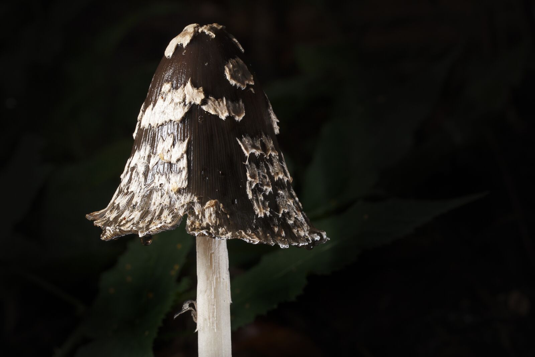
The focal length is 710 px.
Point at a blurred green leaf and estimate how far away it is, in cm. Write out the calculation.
Position in the image: (329, 255)
Edges: (232, 302), (478, 195)
Span in pixels = sqrt((478 - 232)^2 + (302 - 195)^2) = 268 px
Actual span: about 7.9 cm
Distance from the camera = focal length * actual span / span in pixels = 710 * 7.9 / 268 = 20.9 cm
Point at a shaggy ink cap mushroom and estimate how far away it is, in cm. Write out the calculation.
Position in the image: (206, 151)
Edges: (185, 27), (221, 237)
Span in pixels = sqrt((221 - 185)^2 + (237 - 27)^2) = 213 px
Actual span: about 5.0 cm
Distance from the camera = focal length * actual span / span in pixels = 710 * 5.0 / 213 = 16.7 cm
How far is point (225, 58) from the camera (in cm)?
16.8
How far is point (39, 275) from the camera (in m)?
0.26
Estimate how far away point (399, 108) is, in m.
0.28
